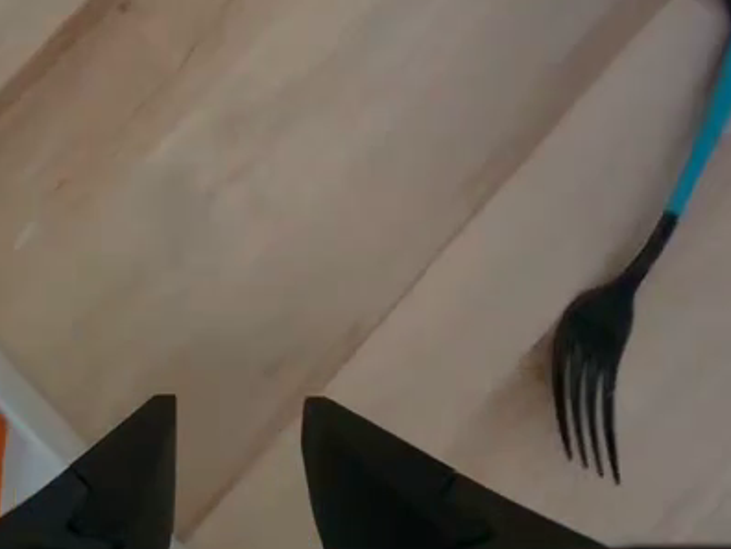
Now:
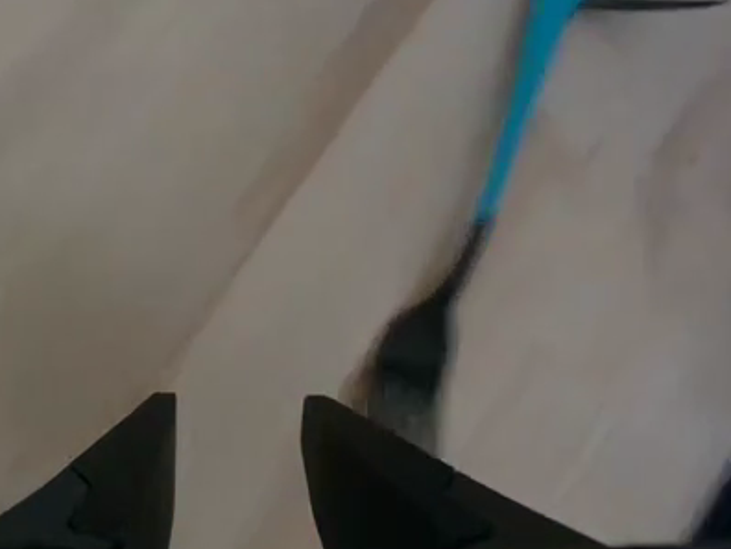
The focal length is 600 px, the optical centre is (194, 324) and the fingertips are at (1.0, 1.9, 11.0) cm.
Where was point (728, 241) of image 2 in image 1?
out of view
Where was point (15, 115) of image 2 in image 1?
[305, 104]
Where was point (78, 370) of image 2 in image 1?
[312, 305]
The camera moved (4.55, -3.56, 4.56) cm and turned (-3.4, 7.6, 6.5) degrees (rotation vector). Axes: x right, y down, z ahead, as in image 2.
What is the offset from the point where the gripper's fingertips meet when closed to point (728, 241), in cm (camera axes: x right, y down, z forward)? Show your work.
In image 1: out of view, so can't triangulate
Estimated depth ≈ 20.8 cm
Right of the camera ≈ 18.8 cm
Down from the camera ≈ -2.9 cm
Offset = (right, down, depth) − fingertips = (18.8, -2.9, 20.8) − (1.0, 1.9, 11.0) = (17.8, -4.8, 9.8) cm
Between the fingers? no
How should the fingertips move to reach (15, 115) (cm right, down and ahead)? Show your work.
In image 1: (305, 104)
Lens distortion: small
Corrected for the turn = (305, 104) rotated by (3.4, -7.6, -6.5) degrees = (198, 59)
Parallax in x = 198 − 15 = 183 px
Pixels from centre = 198 − 194 = 4 px
Depth = (focal length × move right − pixels from centre × move ahead) ÷ parallax = (600 × 4.55 − 4 × 4.56) ÷ 183 = (2730 − 18.24) ÷ 183 = 2711.76 ÷ 183 = 14.8 cm
Right of the camera = (x − centre x) × depth ÷ focal length = (15 − 194) × 14.8 ÷ 600 = -4.4 cm
Down from the camera = (y − centre y) × depth ÷ focal length = (115 − 324) × 14.8 ÷ 600 = -5.2 cm
Offset = (right, down, depth) − fingertips = (-4.4, -5.2, 14.8) − (1.0, 1.9, 11.0) = (-5.4, -7.1, 3.8) cm
Between the fingers? no
